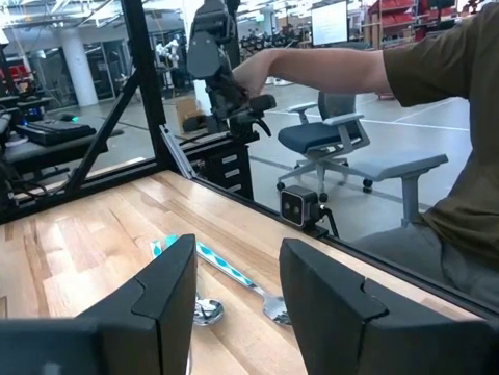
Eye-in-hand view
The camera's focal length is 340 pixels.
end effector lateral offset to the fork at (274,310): 5.4 centimetres to the right
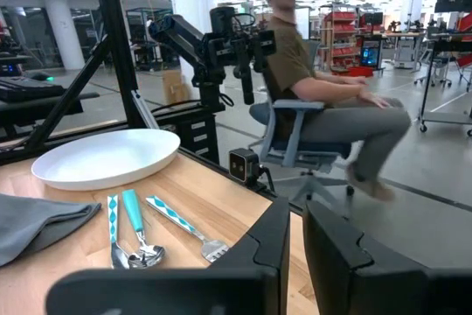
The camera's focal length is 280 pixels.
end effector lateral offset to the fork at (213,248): 7.6 centimetres to the left
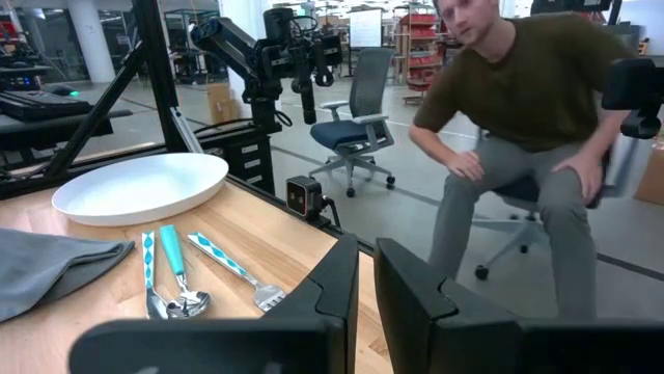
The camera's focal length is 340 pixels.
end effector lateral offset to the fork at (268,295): 7.6 centimetres to the left
